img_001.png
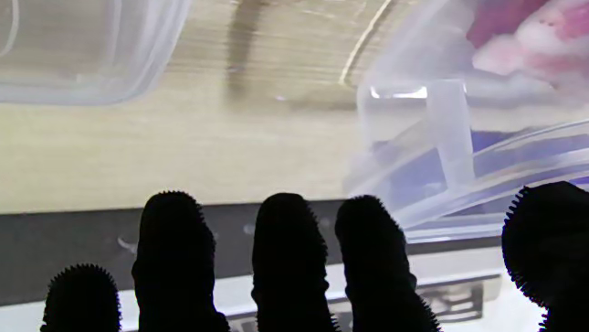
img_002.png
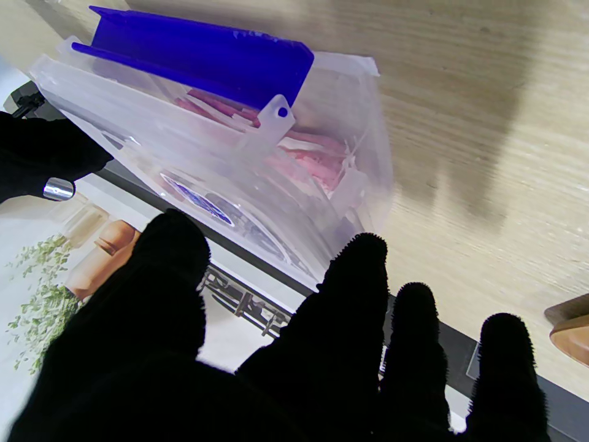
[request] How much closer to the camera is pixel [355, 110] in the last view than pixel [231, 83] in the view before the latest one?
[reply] 5.5 cm.
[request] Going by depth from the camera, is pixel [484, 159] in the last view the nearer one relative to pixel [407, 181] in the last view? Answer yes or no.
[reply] Yes.
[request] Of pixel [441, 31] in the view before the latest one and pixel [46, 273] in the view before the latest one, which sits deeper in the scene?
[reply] Pixel [46, 273] in the view before the latest one.
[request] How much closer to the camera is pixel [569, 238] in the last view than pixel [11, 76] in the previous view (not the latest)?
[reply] 4.4 cm.
